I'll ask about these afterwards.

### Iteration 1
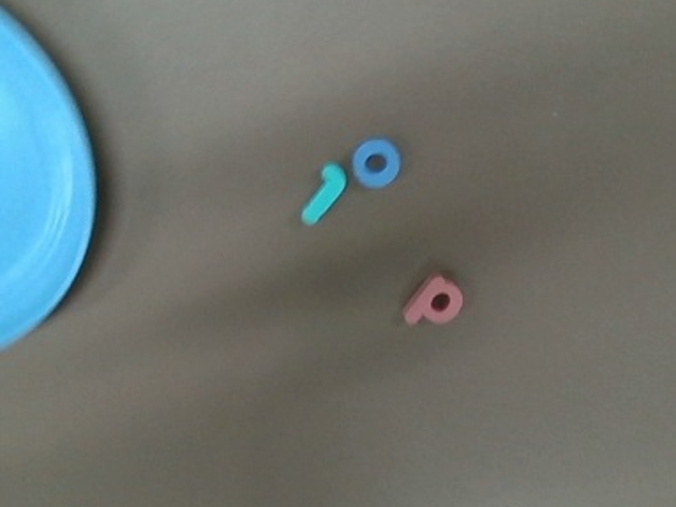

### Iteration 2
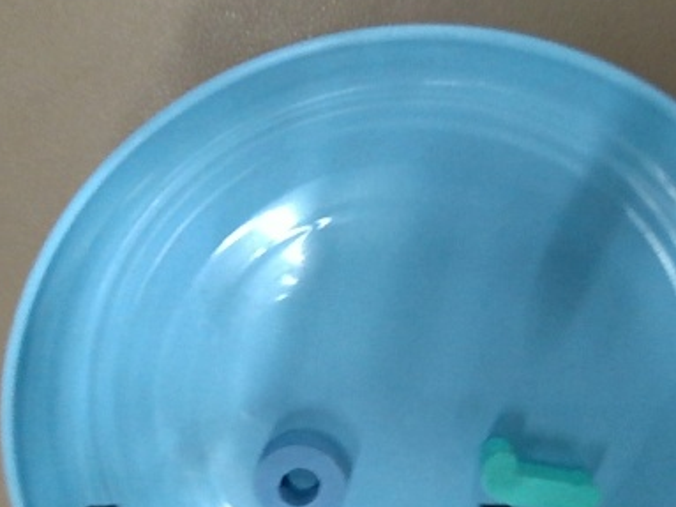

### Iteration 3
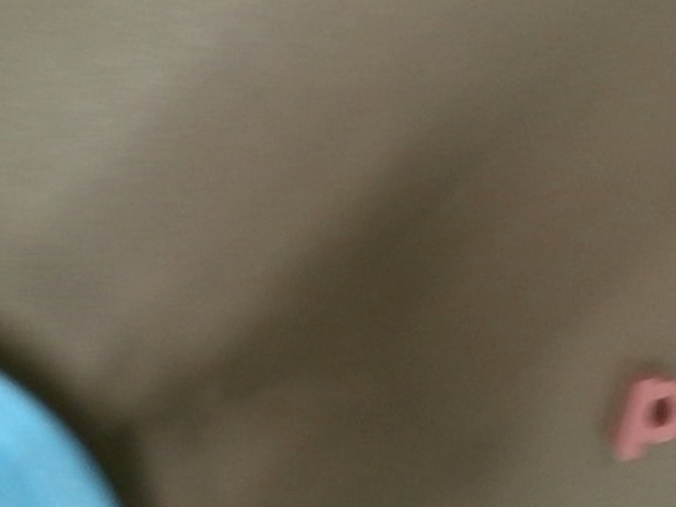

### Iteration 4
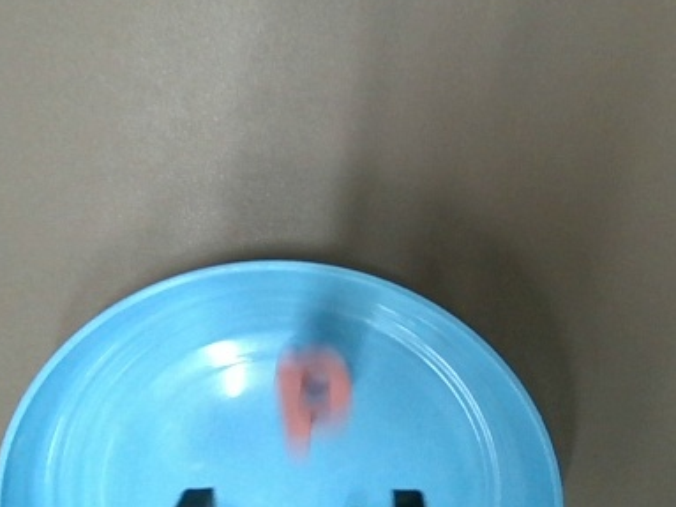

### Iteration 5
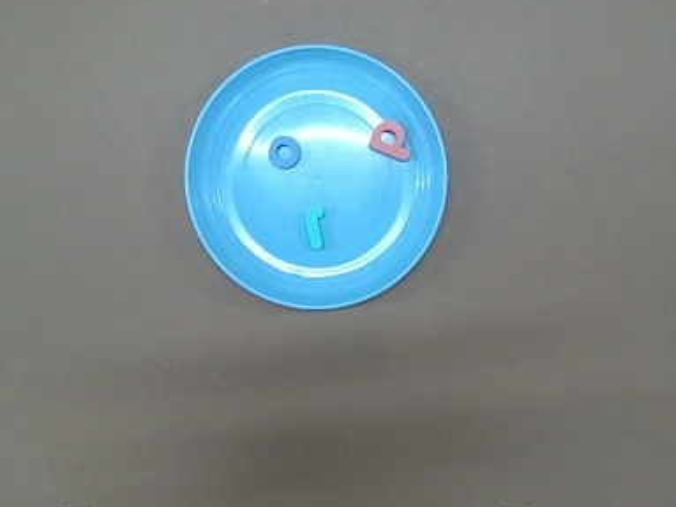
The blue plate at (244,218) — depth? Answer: 53.2 centimeters.
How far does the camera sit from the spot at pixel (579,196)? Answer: 53.8 centimeters.
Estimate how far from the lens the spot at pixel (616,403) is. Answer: 55.0 centimeters.
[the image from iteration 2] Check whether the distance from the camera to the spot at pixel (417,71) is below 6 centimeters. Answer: No.
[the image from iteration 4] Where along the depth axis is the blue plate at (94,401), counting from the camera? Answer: 23.7 centimeters.
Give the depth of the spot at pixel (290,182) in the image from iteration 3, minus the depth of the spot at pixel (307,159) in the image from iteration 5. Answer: -31.6 centimeters.
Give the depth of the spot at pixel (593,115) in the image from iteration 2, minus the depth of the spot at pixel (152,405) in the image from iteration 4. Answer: -9.0 centimeters.
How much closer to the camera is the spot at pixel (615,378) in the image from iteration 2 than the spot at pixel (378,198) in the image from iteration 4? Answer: 6.1 centimeters.
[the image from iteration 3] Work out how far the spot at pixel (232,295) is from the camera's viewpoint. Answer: 22.0 centimeters.
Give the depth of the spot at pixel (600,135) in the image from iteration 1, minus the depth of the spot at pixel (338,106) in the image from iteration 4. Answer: 13.6 centimeters.
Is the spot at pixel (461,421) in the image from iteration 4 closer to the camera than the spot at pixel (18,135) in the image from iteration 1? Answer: Yes.
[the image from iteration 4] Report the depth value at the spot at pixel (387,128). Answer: 23.1 centimeters.
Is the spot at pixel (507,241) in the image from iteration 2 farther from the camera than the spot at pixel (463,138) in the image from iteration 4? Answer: No.
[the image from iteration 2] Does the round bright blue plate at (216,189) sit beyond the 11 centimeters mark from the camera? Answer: Yes.
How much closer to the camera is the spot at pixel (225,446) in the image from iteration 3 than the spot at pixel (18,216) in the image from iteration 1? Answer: 12.4 centimeters.
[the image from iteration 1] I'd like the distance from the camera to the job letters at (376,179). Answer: 36.0 centimeters.
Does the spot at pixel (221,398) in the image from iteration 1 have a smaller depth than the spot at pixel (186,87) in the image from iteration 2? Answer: No.
